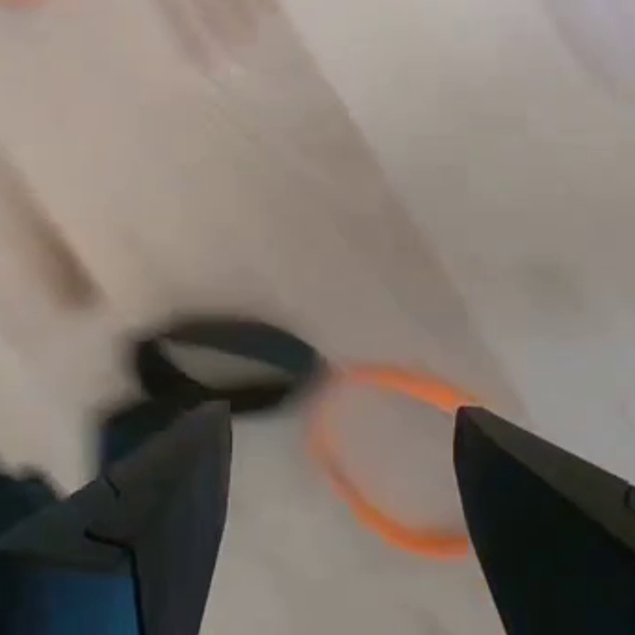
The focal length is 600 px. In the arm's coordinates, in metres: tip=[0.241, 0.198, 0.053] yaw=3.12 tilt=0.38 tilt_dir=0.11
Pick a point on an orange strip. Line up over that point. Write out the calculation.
Orange strip: pixel (440, 544)
Where the gripper would land: (413, 315)
Error right in the picture ~ 0.014 m
Error up in the picture ~ -0.072 m
Picture right, in the arm's axes = (cos(yaw), sin(yaw)) = (cos(3.12), sin(3.12)) = (-1.000, 0.022)
Picture up, in the arm's axes = (-sin(yaw), cos(yaw)) = (-0.022, -1.000)
Move = error right * picture right + error up * picture up = 0.014 * (-1.000, 0.022) + (-0.072) * (-0.022, -1.000) = (-0.012, 0.072) m
New position = tip + move = (0.241, 0.198) + (-0.012, 0.072) = (0.229, 0.270) m
Distance to move = sqrt((-0.012)**2 + 0.072**2) = 0.073 m
Lined up already (within 0.02 m)? 0.073 >= 0.02, so no
